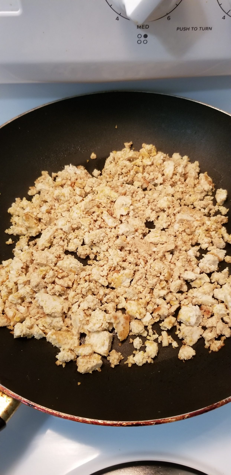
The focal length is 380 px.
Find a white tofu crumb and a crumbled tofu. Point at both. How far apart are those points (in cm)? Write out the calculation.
White tofu crumb: pixel (51, 304), depth ≈ 37.8 cm
Crumbled tofu: pixel (63, 339), depth ≈ 37.3 cm
Difference across the image ≈ 3.6 cm
Depth difference = 37.8 − 37.3 = 0.5 cm
Distance = √(difference across the image² + depth difference²) = √(3.6² + 0.5²) = 3.6 cm
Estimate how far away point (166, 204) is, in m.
0.418
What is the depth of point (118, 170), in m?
0.430
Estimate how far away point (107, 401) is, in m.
0.361
